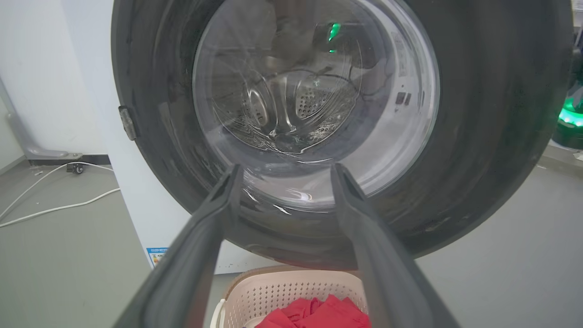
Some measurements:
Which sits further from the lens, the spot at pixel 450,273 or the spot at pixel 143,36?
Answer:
The spot at pixel 450,273.
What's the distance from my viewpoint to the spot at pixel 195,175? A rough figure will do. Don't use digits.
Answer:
Thirty-seven centimetres.
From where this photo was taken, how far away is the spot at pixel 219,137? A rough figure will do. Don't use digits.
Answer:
Forty centimetres.
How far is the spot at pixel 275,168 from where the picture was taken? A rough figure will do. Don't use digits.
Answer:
Forty-three centimetres.
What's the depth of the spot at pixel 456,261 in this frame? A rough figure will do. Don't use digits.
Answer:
Sixty-eight centimetres.
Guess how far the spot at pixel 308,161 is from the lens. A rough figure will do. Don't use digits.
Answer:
Forty-four centimetres.
